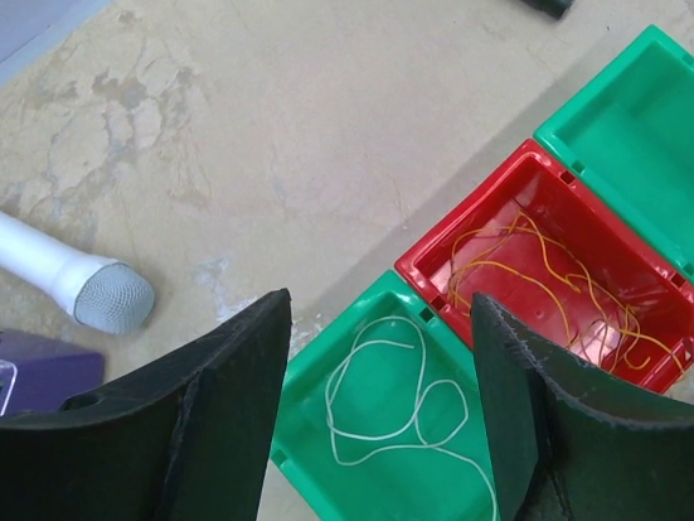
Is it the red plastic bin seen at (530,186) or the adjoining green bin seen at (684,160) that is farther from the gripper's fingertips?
the adjoining green bin
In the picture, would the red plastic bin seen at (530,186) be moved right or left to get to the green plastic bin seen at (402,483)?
left
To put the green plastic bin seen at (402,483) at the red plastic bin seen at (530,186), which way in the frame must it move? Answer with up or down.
up
